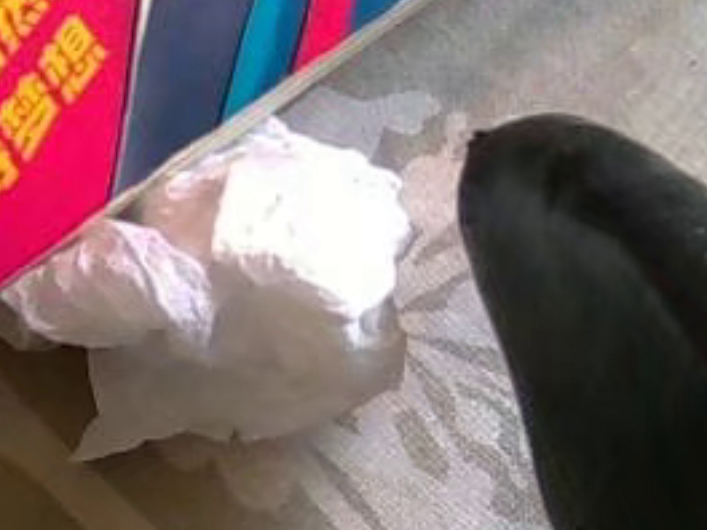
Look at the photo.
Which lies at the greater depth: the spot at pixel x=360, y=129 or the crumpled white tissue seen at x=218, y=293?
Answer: spot at pixel x=360, y=129
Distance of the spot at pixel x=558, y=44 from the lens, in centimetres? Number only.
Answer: 12.4
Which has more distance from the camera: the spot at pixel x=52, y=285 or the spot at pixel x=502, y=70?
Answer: spot at pixel x=502, y=70
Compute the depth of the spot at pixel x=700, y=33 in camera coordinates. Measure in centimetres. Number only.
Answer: 12.7
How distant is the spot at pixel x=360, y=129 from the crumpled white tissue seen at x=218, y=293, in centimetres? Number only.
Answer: 3.2
